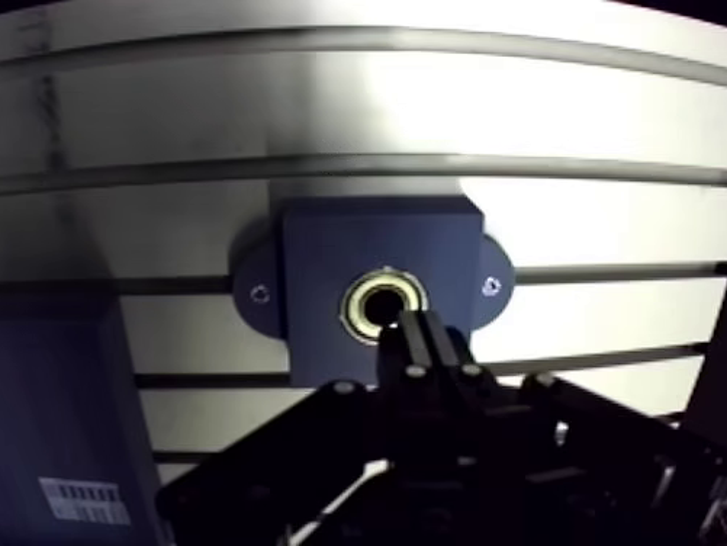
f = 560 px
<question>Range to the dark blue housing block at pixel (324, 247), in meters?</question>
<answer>Estimated at 0.20 meters.</answer>
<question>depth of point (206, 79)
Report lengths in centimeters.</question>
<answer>The camera is 19 centimeters from point (206, 79).</answer>
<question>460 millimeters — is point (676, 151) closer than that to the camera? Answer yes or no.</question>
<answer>yes</answer>
